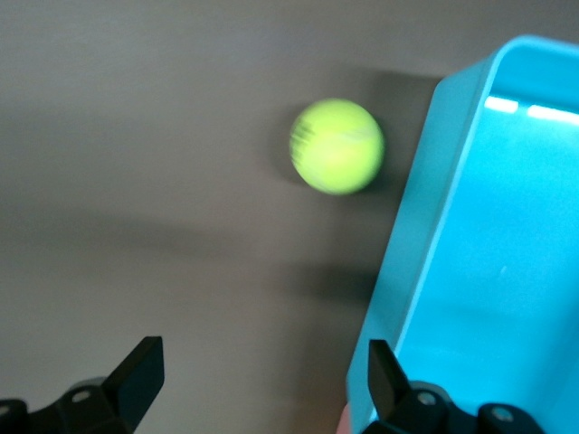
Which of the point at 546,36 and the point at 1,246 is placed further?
the point at 1,246

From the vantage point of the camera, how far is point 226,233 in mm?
310

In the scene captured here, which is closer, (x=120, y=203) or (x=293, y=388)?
(x=120, y=203)

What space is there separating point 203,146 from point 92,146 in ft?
0.30

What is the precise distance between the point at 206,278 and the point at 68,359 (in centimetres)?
17.5

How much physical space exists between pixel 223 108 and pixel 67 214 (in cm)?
16.9

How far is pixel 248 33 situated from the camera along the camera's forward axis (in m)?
0.26

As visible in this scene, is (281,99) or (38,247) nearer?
(281,99)

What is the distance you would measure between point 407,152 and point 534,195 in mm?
117

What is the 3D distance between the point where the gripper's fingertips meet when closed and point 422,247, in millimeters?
119

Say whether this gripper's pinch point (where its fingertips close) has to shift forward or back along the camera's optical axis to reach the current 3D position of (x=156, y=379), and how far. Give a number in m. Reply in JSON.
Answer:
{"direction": "back", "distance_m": 0.022}

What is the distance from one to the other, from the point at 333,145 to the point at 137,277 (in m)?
0.22

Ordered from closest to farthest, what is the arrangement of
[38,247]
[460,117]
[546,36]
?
[460,117]
[546,36]
[38,247]

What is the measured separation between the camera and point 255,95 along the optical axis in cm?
27.5

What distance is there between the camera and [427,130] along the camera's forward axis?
0.879 feet

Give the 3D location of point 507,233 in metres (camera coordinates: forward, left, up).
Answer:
(0.306, -0.191, -0.013)

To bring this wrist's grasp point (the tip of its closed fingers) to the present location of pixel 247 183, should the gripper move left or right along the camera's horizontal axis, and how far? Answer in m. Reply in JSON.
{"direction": "left", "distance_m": 0.027}

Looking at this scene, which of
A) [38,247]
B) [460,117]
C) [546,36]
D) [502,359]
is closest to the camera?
[460,117]

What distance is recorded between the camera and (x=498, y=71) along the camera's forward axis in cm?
21.7

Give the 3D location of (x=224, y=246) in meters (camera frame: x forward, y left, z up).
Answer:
(0.313, 0.060, -0.025)

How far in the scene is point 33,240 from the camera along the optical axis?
31.4cm

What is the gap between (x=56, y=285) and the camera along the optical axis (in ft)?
1.07

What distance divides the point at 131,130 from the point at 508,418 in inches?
11.67

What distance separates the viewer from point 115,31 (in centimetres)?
26.2

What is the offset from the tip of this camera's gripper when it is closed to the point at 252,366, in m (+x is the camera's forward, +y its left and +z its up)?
(0.188, 0.028, -0.090)

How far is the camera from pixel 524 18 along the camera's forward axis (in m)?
0.26

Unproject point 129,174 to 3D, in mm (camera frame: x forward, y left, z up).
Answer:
(295, 137, 37)
